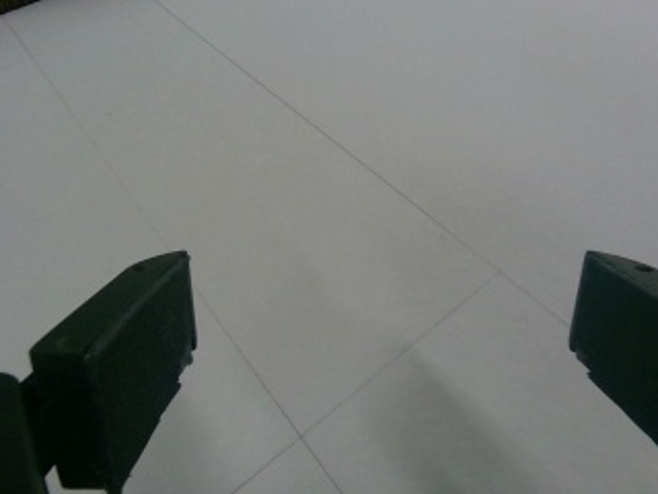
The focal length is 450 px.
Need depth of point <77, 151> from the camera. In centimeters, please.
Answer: 23.3 cm
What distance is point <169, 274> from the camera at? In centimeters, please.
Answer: 8.3 cm
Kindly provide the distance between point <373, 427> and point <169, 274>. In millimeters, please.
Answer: 89 mm
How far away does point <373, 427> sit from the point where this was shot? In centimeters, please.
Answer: 14.1 cm
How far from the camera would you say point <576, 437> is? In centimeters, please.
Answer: 13.3 cm
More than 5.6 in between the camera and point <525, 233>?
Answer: Yep
